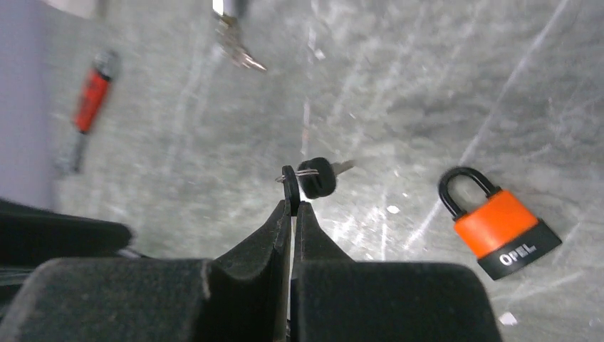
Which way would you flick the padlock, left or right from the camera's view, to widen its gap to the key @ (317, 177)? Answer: Right
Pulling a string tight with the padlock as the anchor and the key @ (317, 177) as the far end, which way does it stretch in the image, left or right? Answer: Left
